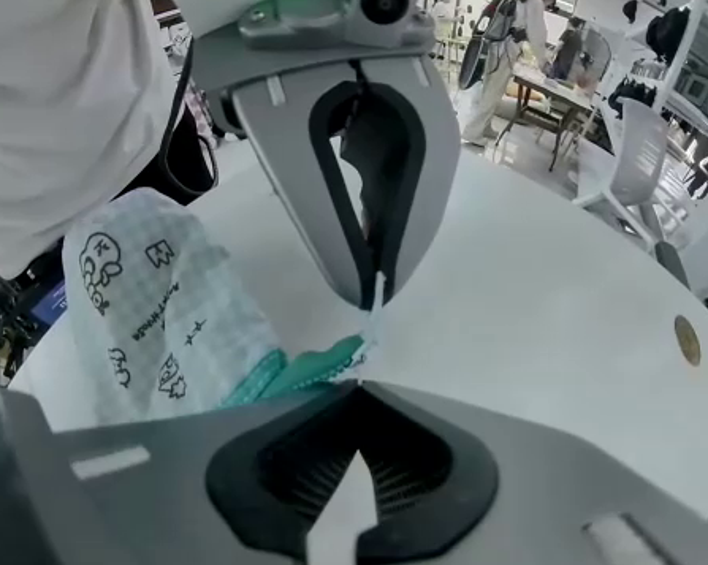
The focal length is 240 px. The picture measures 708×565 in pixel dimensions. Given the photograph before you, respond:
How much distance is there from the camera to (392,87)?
9.0cm

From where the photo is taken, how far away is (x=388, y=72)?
0.087 metres

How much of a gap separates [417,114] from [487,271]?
0.123 meters

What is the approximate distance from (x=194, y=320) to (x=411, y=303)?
0.132 m

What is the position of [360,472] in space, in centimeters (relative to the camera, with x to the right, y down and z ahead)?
(0.3, 9.6, 10.3)

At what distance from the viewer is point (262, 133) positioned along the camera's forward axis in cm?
8.0

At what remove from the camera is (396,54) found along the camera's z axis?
84 mm

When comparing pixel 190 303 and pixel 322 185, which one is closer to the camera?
pixel 322 185

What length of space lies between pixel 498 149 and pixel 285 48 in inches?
94.75

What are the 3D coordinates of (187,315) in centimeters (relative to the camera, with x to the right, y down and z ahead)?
(-9.6, 2.0, 12.2)

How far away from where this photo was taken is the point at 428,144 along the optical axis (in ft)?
0.323

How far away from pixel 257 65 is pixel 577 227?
301 millimetres

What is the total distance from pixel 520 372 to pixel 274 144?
180 millimetres

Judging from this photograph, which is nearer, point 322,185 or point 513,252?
point 322,185

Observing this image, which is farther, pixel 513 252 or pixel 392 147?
pixel 513 252

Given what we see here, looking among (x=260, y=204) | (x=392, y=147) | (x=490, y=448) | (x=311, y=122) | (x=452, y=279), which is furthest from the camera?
(x=260, y=204)

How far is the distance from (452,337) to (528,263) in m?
0.100

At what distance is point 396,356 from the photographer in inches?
5.35

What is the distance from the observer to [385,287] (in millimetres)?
111

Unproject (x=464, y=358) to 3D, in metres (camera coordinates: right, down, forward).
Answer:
(0.067, 0.047, 0.133)

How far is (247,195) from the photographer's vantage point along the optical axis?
0.216 meters

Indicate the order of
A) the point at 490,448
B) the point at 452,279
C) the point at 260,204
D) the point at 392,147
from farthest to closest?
the point at 260,204 > the point at 452,279 > the point at 392,147 > the point at 490,448

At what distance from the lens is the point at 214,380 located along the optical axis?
105 millimetres
